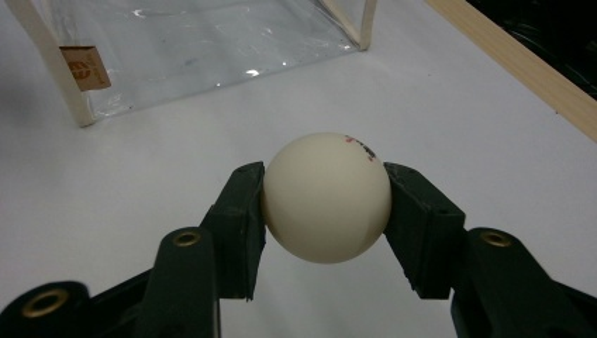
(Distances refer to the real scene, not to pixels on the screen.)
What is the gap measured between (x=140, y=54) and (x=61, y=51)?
0.092 metres

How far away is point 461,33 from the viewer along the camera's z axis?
326 mm

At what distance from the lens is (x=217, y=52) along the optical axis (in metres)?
0.265

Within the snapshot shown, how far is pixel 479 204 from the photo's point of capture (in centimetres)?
21.2

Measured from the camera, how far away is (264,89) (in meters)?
0.248

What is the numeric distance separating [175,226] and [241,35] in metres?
0.187

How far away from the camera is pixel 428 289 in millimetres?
75

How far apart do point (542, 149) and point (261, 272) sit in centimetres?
24.5

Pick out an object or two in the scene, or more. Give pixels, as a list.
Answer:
- ball (325, 196)

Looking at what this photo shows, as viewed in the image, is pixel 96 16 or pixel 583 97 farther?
pixel 583 97

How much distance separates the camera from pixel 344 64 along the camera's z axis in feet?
0.907

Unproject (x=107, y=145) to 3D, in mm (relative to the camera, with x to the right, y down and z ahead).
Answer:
(-127, -16, 204)

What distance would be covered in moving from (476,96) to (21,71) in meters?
0.372

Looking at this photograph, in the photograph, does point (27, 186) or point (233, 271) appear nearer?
point (233, 271)

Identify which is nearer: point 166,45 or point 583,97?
point 166,45

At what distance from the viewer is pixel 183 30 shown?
0.905ft

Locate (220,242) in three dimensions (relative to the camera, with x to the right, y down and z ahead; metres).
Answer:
(-0.018, 0.017, 0.071)

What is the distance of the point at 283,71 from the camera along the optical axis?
262 millimetres
